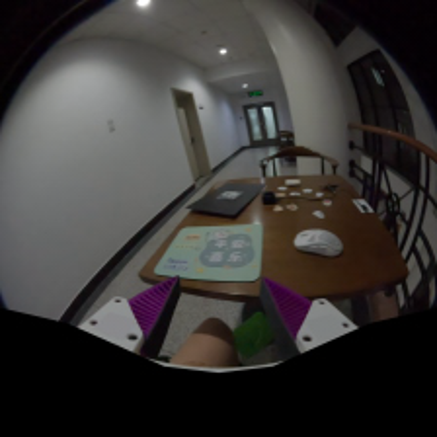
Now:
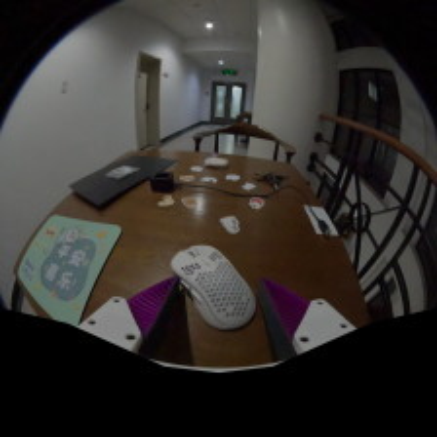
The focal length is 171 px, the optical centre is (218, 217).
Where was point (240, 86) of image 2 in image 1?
[269, 106]
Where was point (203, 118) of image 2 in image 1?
[244, 143]
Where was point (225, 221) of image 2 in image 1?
[315, 213]
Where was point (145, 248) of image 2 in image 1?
[282, 231]
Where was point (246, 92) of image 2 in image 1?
[276, 111]
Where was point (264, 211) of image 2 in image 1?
[333, 206]
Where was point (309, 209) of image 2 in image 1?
[355, 200]
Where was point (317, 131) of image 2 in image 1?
[349, 140]
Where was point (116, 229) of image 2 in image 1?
[258, 225]
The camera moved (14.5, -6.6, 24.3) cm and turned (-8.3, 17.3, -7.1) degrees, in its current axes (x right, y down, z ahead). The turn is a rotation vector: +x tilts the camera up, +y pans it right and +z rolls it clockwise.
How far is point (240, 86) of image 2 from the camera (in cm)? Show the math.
In image 1: (269, 106)
Lens distortion: too large to triangulate
Depth: about 507.5 cm
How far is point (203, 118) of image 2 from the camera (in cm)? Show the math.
In image 1: (244, 143)
Lens distortion: too large to triangulate
Depth: about 613.7 cm
